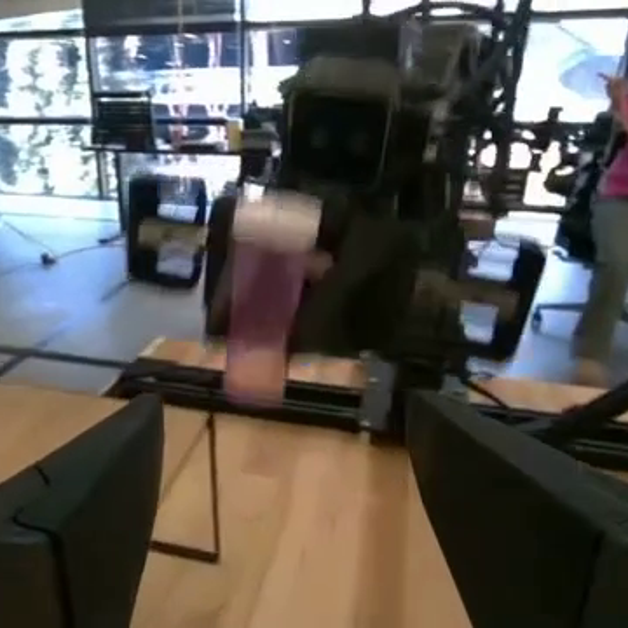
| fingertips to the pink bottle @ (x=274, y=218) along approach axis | 7.9 cm |
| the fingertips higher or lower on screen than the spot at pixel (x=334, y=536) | higher |
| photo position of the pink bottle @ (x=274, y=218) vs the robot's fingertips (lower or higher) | higher |
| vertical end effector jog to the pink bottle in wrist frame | 2.5 cm up |
